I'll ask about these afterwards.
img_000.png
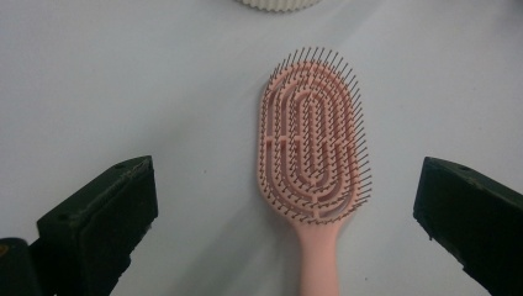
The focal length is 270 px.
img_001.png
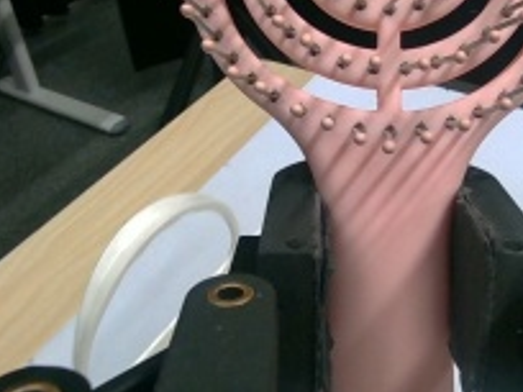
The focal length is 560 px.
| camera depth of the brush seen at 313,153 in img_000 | 0.185 meters |
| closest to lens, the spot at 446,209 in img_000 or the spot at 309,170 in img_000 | The spot at 446,209 in img_000 |
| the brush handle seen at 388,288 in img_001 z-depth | 0.088 meters |
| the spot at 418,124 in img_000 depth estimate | 0.216 meters |
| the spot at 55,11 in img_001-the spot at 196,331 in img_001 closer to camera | The spot at 196,331 in img_001 |
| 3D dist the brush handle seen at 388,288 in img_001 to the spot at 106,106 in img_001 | 1.743 meters |
